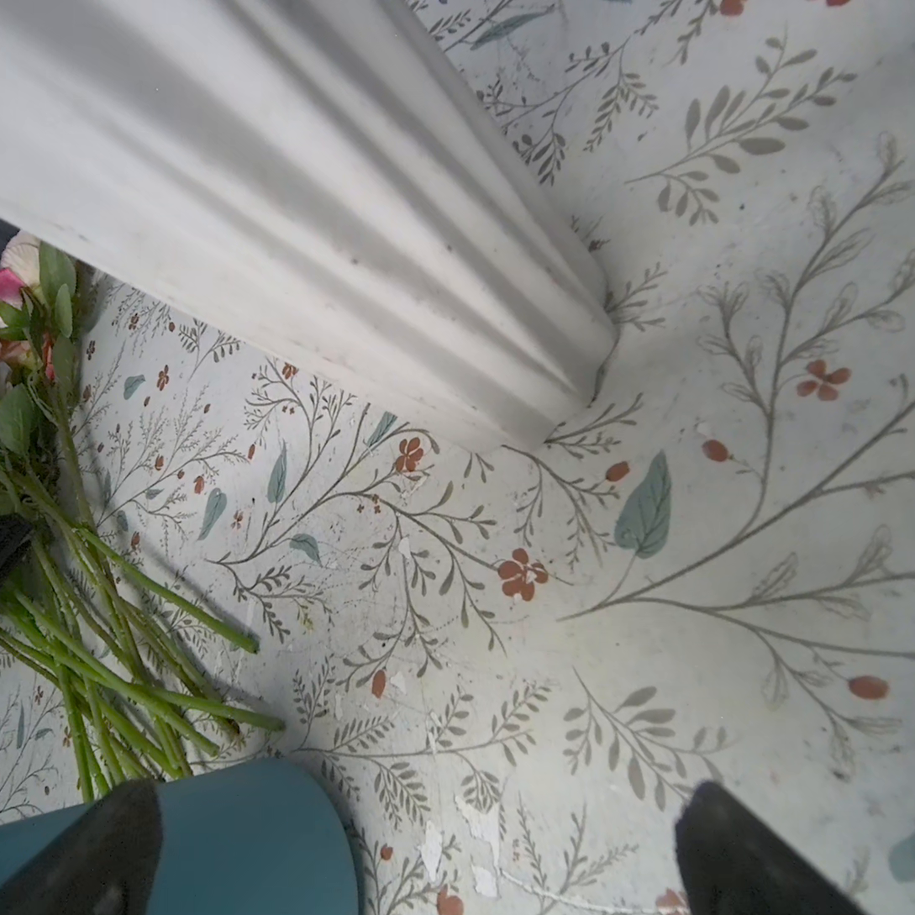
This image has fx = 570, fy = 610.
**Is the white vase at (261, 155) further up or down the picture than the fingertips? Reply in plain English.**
The white vase at (261, 155) is further up in the picture.

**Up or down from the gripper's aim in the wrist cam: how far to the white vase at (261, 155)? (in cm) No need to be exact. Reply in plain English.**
Jog 9 centimeters up.

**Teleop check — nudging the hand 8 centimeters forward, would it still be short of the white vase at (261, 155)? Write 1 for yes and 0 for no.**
0

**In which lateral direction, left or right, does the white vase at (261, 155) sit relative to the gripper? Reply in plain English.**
Easy: left.

